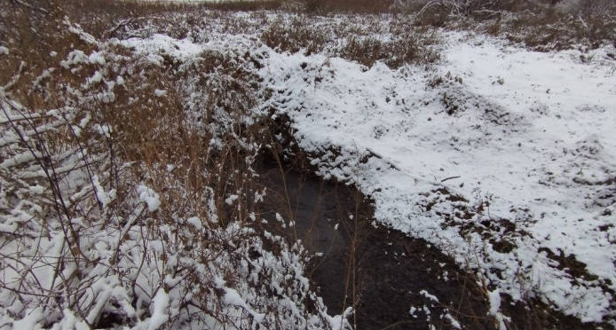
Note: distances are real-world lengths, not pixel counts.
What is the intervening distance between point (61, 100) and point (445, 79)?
24.0 ft

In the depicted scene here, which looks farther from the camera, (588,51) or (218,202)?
(588,51)

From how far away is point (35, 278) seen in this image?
2.04m

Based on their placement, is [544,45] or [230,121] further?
[544,45]

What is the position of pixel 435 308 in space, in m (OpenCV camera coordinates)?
(1.55, 1.74, 3.92)

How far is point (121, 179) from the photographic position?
120 inches

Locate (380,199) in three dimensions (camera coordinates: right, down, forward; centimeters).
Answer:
(128, 60, 573)

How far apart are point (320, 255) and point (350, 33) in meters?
10.6

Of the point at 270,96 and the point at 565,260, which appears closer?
the point at 565,260

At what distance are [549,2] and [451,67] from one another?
1696 centimetres

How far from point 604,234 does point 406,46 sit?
25.4 feet

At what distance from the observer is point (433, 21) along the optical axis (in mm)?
15241

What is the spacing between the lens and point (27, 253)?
262cm

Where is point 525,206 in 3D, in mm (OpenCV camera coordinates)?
(3318, 631, 4918)

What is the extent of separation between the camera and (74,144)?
3.77 m

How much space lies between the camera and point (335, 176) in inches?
250

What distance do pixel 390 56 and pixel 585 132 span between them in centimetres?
538

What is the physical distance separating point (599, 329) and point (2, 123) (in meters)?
6.04

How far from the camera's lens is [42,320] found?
2116 millimetres

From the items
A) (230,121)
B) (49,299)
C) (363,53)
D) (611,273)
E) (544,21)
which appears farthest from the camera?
(544,21)

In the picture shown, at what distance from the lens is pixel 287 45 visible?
1067 centimetres

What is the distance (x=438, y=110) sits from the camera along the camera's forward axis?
7346 millimetres

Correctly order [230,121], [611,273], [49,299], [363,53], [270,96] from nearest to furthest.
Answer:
[49,299] → [611,273] → [230,121] → [270,96] → [363,53]
